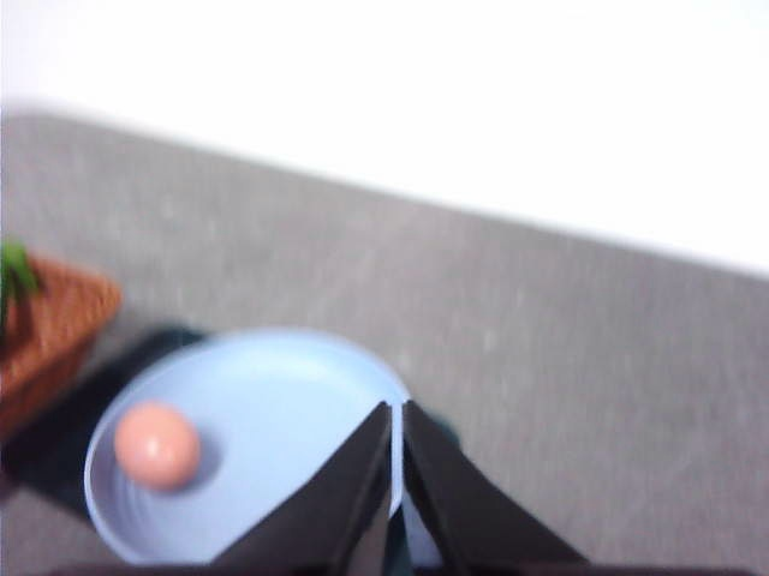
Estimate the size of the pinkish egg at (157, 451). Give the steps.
Real size ≈ 5.0 cm
Opposite edges: (157, 402), (157, 489)
Size in the image = 489 - 402 = 87 px
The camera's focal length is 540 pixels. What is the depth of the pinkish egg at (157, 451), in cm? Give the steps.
Depth = focal length · real size / size in the image = 540 · 5.0 / 87 = 31.0 cm
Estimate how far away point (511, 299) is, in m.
0.565
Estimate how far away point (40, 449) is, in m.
0.348
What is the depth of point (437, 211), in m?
0.731
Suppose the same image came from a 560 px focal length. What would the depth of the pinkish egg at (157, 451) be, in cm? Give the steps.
Depth = focal length · real size / size in the image = 560 · 5.0 / 87 = 32.2 cm
